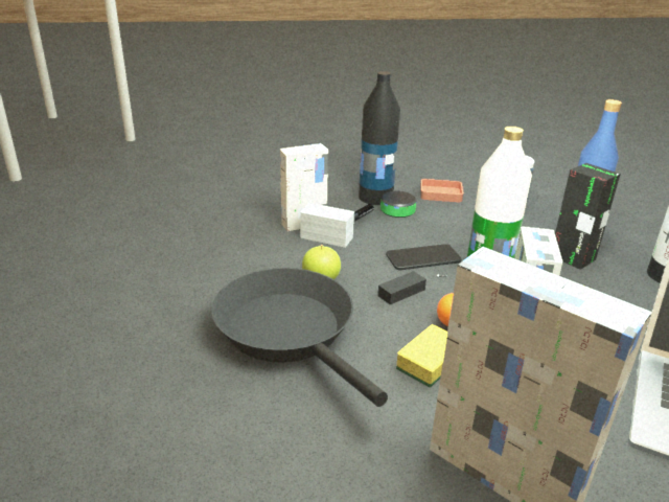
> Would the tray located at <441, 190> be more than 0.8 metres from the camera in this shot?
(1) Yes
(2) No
(1) Yes
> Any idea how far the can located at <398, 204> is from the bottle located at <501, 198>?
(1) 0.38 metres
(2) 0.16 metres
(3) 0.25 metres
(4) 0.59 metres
(1) 0.38 metres
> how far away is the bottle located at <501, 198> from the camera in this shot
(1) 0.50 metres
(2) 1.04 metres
(2) 1.04 metres
